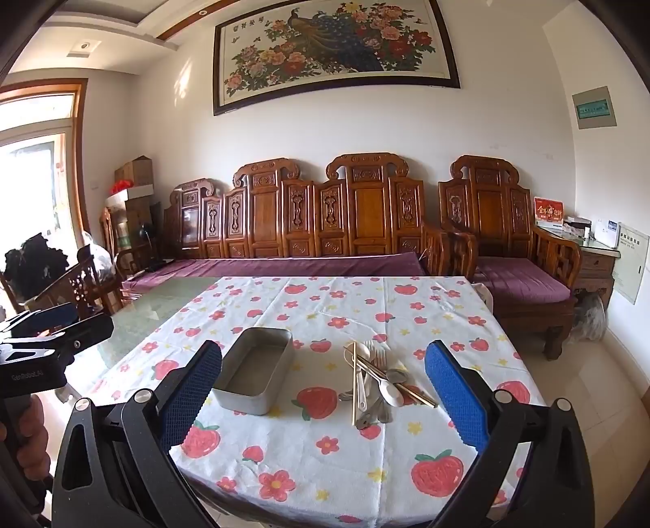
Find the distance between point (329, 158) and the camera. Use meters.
1.52 m.

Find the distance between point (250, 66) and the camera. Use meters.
1.33 m.

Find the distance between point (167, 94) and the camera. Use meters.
1.52 m.

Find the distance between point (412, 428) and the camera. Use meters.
0.33 m.

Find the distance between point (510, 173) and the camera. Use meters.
1.20 m.

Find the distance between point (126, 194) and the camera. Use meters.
1.51 m.

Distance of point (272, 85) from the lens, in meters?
1.37 m.

